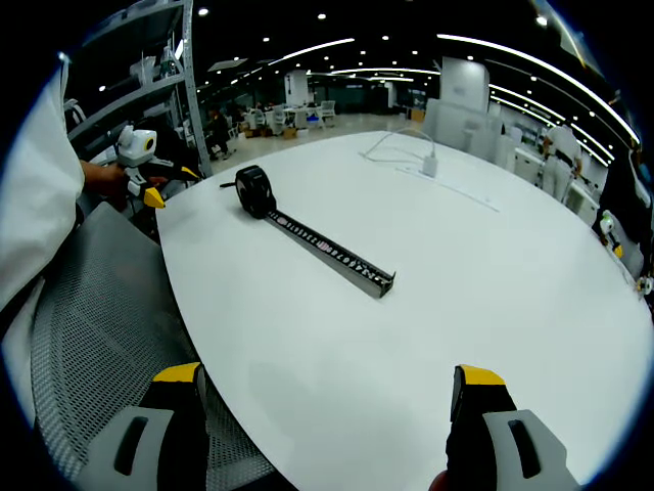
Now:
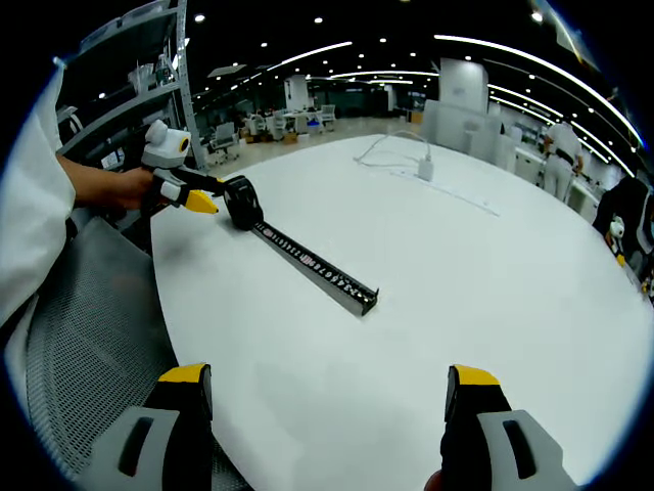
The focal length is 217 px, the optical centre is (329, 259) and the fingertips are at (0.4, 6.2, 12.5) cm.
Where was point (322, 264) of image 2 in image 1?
[339, 250]
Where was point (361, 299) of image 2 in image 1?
[378, 282]
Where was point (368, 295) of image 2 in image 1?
[385, 278]
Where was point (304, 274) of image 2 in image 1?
[321, 260]
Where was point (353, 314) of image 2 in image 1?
[370, 296]
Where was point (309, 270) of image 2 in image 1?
[326, 256]
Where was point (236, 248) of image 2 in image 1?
[249, 235]
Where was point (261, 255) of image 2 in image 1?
[275, 242]
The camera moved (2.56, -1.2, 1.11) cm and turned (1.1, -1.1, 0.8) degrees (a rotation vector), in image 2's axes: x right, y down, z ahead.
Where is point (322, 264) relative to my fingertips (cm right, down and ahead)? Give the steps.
Same point in image 1: (339, 250)
Lens distortion: small
Without the rotation = (339, 250) rotated by (-1.1, 1.1, -0.8) degrees = (343, 254)
Parallax in x = 343 - 322 = 21 px
Pixels from centre = 343 - 329 = 14 px
Depth = (focal length · move right - pixels from centre · move ahead) / parallax = (217 · 2.56 - 14 · 1.11) / 21 = (555.52 - 15.54) / 21 = 539.98 / 21 = 25.7 cm
Right of the camera = (x - centre x) · depth / focal length = (322 - 329) · 25.7 / 217 = -0.8 cm
Down from the camera = (y - centre y) · depth / focal length = (264 - 259) · 25.7 / 217 = 0.6 cm
From the fingertips = (right, down, depth) - fingertips = (-0.8, 0.6, 25.7) - (0.4, 6.2, 12.5) = (-1.2, -5.6, 13.2) cm
Between the fingers? no
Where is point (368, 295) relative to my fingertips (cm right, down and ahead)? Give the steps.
Same point in image 1: (385, 278)
Lens distortion: small
Without the rotation = (385, 278) rotated by (-1.1, 1.1, -0.8) degrees = (390, 281)
Parallax in x = 390 - 368 = 22 px
Pixels from centre = 390 - 329 = 61 px
Depth = (focal length · move right - pixels from centre · move ahead) / parallax = (217 · 2.56 - 61 · 1.11) / 22 = (555.52 - 67.71) / 22 = 487.81 / 22 = 22.2 cm
Right of the camera = (x - centre x) · depth / focal length = (368 - 329) · 22.2 / 217 = 4.0 cm
Down from the camera = (y - centre y) · depth / focal length = (295 - 259) · 22.2 / 217 = 3.7 cm
From the fingertips = (right, down, depth) - fingertips = (4.0, 3.7, 22.2) - (0.4, 6.2, 12.5) = (3.6, -2.5, 9.7) cm
Between the fingers? no
